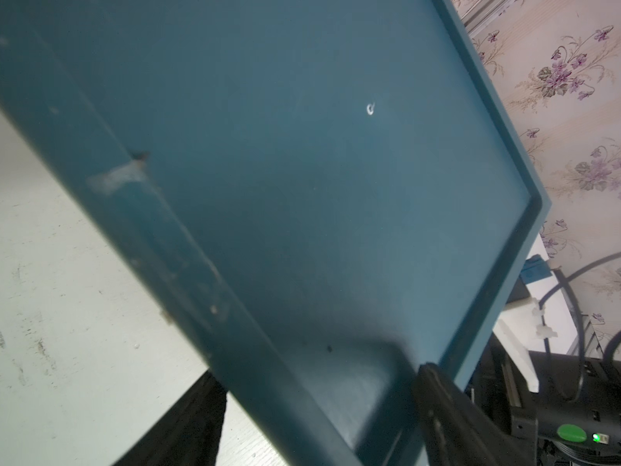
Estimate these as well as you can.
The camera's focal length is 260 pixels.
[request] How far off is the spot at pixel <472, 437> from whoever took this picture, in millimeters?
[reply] 63 mm
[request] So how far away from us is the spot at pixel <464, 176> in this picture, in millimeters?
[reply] 139 mm
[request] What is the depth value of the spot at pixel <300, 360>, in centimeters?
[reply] 8.8 cm
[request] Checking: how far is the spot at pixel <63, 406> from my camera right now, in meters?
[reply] 0.212 m
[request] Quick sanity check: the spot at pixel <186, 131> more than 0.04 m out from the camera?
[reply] yes
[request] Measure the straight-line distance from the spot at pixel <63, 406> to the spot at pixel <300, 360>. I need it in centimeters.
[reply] 23.9 cm
